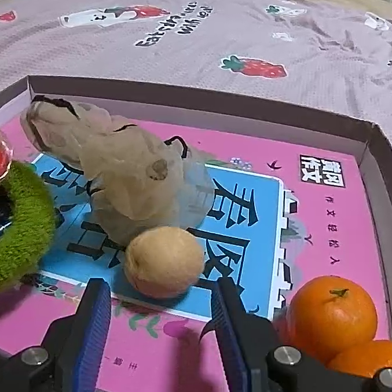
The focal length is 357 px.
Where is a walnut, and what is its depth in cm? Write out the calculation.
Position in the image: (164, 262)
Opposite edges: (124, 260), (203, 265)
Size in pixels = sqrt((203 - 124)**2 + (265 - 260)**2) = 79 px
Actual size ~ 3.2 cm
Distance = focal length * actual size / size in pixels = 357 * 3.2 / 79 = 14.5 cm
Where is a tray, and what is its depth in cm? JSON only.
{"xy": [378, 162], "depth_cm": 21.7}
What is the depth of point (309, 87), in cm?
35.2
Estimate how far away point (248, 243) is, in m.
0.179
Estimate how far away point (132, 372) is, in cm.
12.5
